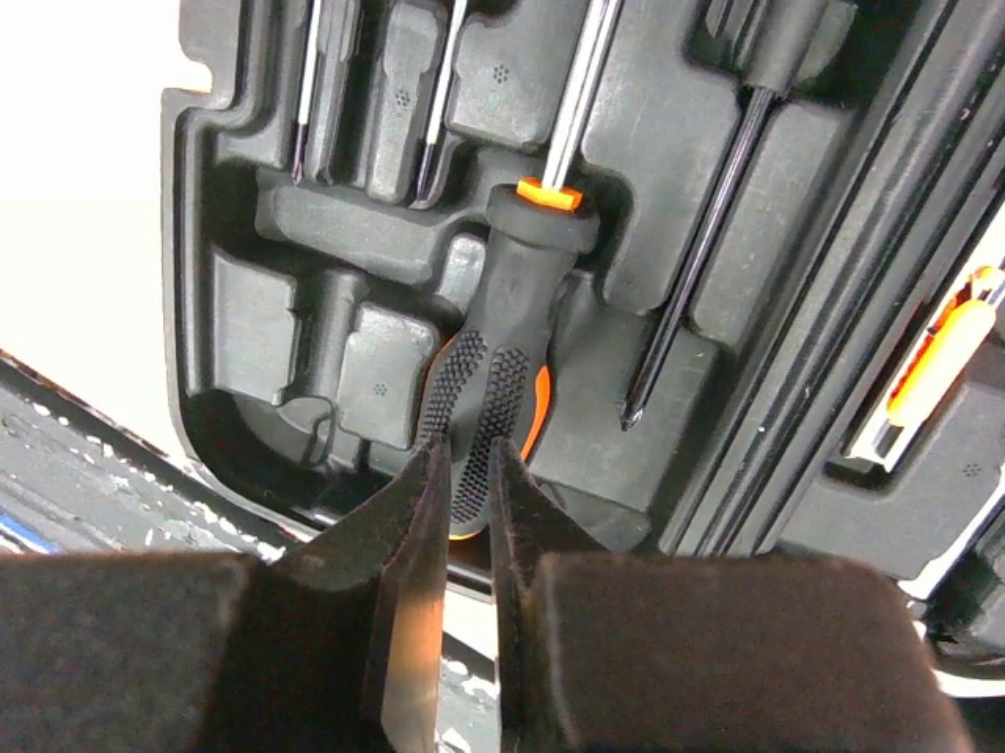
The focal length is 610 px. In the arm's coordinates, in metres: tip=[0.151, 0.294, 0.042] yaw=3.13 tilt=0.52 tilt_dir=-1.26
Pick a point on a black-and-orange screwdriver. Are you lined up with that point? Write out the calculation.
Black-and-orange screwdriver: pixel (490, 380)
Spot straight below the gripper: (471, 452)
Error right in the picture ≈ 0.006 m
Error up in the picture ≈ 0.023 m
Picture right, in the arm's axes = (cos(yaw), sin(yaw)) = (cos(3.13), sin(3.13)) = (-1.000, 0.012)
Picture up, in the arm's axes = (-sin(yaw), cos(yaw)) = (-0.012, -1.000)
Move = error right × picture right + error up × picture up = 0.006 × (-1.000, 0.012) + 0.023 × (-0.012, -1.000) = (-0.006, -0.023) m
Target = tip + move = (0.151, 0.294) + (-0.006, -0.023) = (0.145, 0.271) m
Length of the move = √((-0.006)² + (-0.023)²) = 0.024 m
Lined up (within 0.02 m)? 0.024 ≥ 0.02, so no
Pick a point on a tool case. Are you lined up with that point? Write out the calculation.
Tool case: pixel (316, 291)
Spot straight below the gripper: (471, 452)
Error right in the picture ≈ -0.043 m
Error up in the picture ≈ 0.035 m
Picture right, in the arm's axes = (cos(yaw), sin(yaw)) = (cos(3.13), sin(3.13)) = (-1.000, 0.012)
Picture up, in the arm's axes = (-sin(yaw), cos(yaw)) = (-0.012, -1.000)
Move = error right × picture right + error up × picture up = -0.043 × (-1.000, 0.012) + 0.035 × (-0.012, -1.000) = (0.043, -0.036) m
Target = tip + move = (0.151, 0.294) + (0.043, -0.036) = (0.194, 0.258) m
Length of the move = √(0.043² + (-0.036)²) = 0.056 m
Lined up (within 0.02 m)? 0.056 ≥ 0.02, so no
